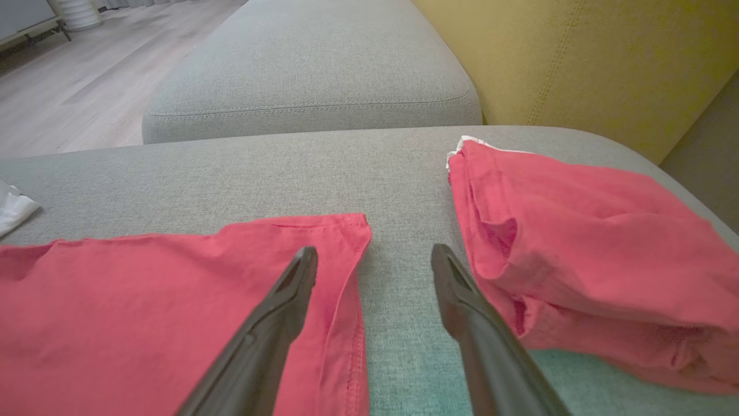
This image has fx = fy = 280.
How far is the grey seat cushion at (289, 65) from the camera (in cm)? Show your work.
Real size ≈ 48.3 cm
Edge pixels: (172, 73), (454, 56)
Size in the image = √((454 - 172)² + (73 - 56)²) = 283 px
Depth = focal length · real size / size in the image = 280 · 48.3 / 283 = 47.8 cm
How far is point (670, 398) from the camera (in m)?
0.123
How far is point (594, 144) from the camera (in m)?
0.291
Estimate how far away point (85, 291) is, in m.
0.139
